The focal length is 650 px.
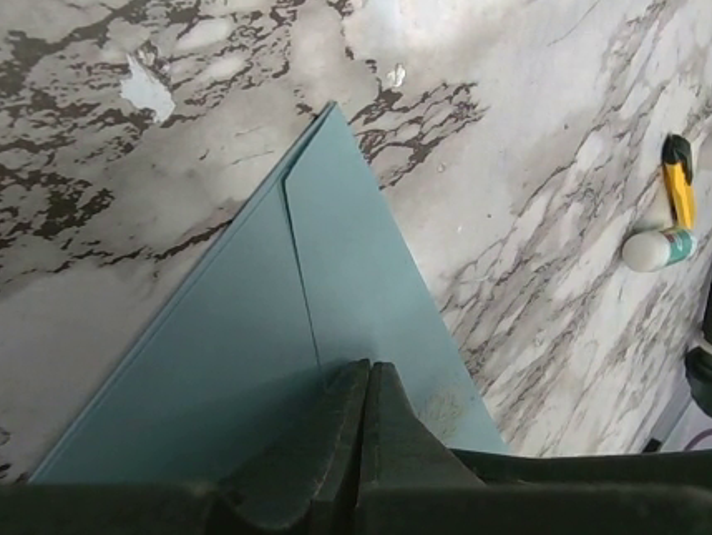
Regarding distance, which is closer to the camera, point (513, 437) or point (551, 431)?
point (513, 437)

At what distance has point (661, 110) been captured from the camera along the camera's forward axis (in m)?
0.28

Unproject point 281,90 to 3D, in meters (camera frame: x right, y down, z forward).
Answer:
(-0.012, -0.029, 0.108)

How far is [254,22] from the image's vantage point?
100 mm

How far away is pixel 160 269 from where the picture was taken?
101mm

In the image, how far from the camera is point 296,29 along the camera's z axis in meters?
0.11

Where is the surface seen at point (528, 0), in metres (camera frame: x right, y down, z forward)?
(0.043, -0.066, 0.160)

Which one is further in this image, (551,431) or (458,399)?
(551,431)

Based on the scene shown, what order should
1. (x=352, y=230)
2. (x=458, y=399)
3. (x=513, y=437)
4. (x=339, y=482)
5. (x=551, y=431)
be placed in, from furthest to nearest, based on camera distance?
(x=551, y=431), (x=513, y=437), (x=458, y=399), (x=352, y=230), (x=339, y=482)

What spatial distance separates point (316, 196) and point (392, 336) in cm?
5.0

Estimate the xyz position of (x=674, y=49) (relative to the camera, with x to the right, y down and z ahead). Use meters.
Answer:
(0.132, -0.090, 0.263)

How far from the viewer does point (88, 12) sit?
0.08m

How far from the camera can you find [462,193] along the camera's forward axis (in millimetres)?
165

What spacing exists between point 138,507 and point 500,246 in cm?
17.0

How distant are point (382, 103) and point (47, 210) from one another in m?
0.07

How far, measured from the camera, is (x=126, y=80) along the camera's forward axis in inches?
3.44

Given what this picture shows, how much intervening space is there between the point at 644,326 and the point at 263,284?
0.35 m

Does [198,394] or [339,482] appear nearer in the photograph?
[339,482]

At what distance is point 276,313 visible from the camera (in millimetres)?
122

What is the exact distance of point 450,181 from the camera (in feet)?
0.52

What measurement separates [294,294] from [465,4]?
7.2 cm

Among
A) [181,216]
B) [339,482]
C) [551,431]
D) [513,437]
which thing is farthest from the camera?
[551,431]

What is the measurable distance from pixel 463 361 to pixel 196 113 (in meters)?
0.13
